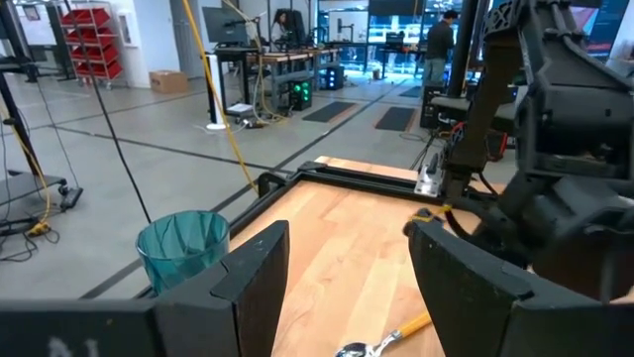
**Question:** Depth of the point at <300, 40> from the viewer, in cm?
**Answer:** 552.8 centimeters from the camera.

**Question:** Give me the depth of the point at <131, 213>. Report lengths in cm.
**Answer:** It's 234.6 centimeters away.

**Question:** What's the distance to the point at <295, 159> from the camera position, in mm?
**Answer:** Somewhere near 3437 millimeters.

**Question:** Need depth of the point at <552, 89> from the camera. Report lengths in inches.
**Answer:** I'd say 10.5 inches.

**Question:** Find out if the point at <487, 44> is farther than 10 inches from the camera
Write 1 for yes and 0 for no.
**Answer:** 1

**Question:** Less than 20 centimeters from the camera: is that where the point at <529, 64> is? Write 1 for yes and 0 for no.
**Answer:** 0

